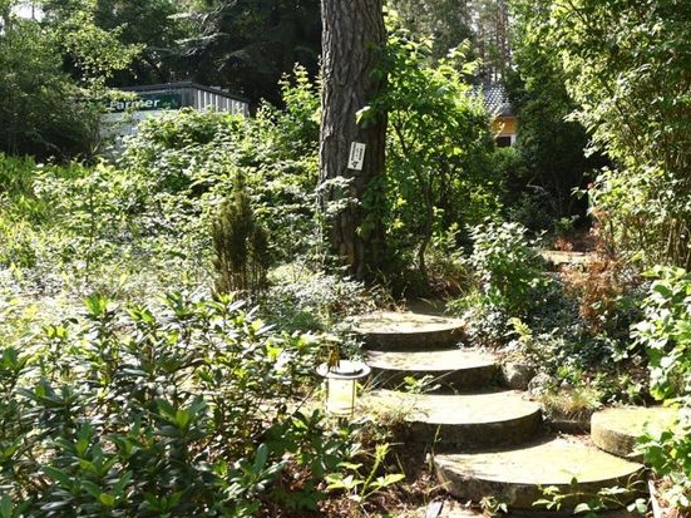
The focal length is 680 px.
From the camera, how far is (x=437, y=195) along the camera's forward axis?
6.80 metres

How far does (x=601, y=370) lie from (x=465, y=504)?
1.55 meters

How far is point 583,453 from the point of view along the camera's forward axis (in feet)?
11.0

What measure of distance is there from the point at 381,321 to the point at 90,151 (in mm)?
9344

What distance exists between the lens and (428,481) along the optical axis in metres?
3.32

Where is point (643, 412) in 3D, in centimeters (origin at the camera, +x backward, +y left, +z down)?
(-359, -166, 85)

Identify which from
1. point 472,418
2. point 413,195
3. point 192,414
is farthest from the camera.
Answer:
point 413,195

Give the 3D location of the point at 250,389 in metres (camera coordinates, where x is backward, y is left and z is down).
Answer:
(-2.70, 0.37, 0.52)

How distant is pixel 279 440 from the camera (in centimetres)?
257

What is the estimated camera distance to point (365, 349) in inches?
183

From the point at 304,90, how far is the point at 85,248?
342cm

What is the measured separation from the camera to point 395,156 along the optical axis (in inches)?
254

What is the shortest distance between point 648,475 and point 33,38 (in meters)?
13.0

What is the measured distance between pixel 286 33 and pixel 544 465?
1485 centimetres

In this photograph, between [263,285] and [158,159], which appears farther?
[158,159]

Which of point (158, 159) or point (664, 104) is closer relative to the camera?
point (664, 104)

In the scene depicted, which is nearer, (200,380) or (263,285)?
(200,380)

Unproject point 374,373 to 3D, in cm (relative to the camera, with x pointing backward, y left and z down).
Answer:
(-415, -18, 71)

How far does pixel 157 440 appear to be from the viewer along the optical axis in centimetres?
222

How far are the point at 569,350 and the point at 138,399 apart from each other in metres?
2.89

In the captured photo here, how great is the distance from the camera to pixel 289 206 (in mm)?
6103

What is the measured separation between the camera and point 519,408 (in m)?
3.76

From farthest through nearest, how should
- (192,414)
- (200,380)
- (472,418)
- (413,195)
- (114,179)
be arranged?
(114,179), (413,195), (472,418), (200,380), (192,414)
